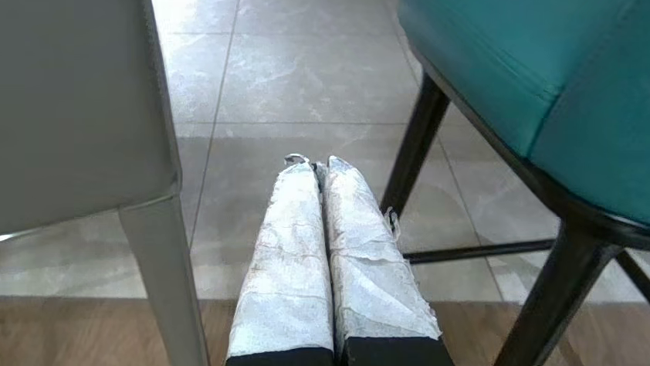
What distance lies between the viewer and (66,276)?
94.3 cm

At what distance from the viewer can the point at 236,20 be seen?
76.48 inches

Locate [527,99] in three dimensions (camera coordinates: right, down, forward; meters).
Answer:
(0.140, -0.058, 0.370)

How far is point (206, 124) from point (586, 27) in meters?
1.116

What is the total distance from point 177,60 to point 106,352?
3.615ft

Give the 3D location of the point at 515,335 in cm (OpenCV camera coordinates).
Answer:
(17.6, 14.3, 48.4)

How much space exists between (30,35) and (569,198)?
1.160 feet

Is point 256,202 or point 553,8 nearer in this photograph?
point 553,8

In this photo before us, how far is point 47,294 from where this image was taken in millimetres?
907

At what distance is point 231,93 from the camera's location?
4.973 feet

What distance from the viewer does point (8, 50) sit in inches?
9.78

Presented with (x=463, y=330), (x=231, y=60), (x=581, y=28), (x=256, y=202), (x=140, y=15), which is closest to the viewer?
(x=140, y=15)

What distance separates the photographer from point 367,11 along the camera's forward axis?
206.3 centimetres

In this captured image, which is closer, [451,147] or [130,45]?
[130,45]

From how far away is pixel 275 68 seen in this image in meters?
1.660

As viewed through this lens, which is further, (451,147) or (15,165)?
(451,147)

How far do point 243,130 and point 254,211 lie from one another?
0.327 metres

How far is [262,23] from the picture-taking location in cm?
192.7

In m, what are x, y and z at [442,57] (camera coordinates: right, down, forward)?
(0.106, -0.115, 0.482)

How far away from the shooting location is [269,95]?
1.527m

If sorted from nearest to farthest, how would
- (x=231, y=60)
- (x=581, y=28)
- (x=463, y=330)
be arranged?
(x=581, y=28)
(x=463, y=330)
(x=231, y=60)

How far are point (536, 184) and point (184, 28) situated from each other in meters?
1.732

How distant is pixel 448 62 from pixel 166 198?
0.279m
